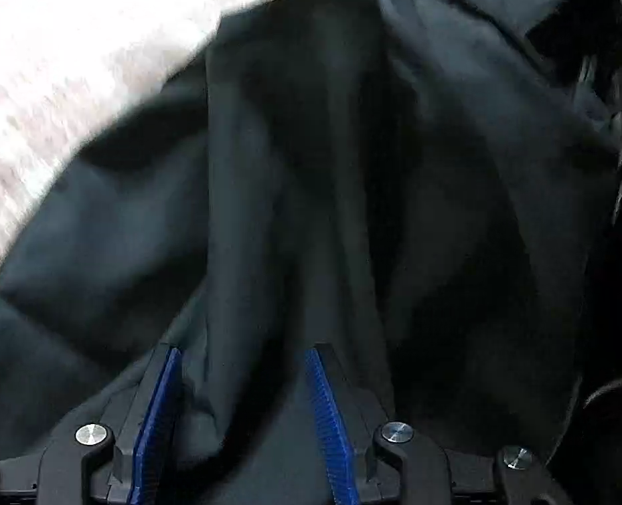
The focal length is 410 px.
- What's the range from the camera to the surface at (88, 300)?
- 110 mm
- If I'm looking through this camera, how far away is the surface at (171, 185)?
- 127 mm
- I'm trying to figure out if the surface at (445, 464) or the surface at (56, 299) is closer to the camera. Which?
- The surface at (445, 464)
- Say the depth of the surface at (9, 106).
- 122 mm
- I want to know how far the surface at (136, 435) is from the camera.
- 71 mm
- What's the distance from my viewpoint to the surface at (60, 451)?
- 61 mm
- What's the length of the vector from the surface at (56, 299) to the surface at (136, 435)?
- 60 mm
- How far off is the surface at (88, 300) from the surface at (60, 451)?
- 59 mm
